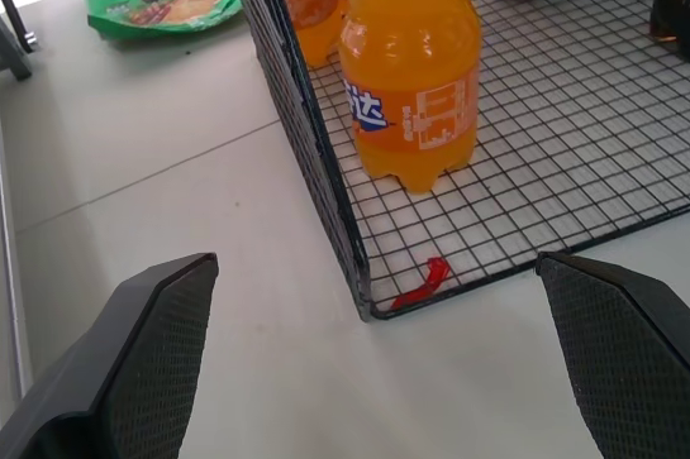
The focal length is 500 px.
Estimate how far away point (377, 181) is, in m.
0.272
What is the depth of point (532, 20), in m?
0.347
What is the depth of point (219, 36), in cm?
39.4
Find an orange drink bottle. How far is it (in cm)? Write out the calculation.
Position in the image: (414, 56)
Endpoints: (339, 54), (480, 53)
Apparent span = √((480 − 339)² + (54 − 53)²) = 141 px
Actual span ≈ 5.9 cm
Depth = focal length × actual span ÷ apparent span = 500 × 5.9 ÷ 141 = 20.9 cm
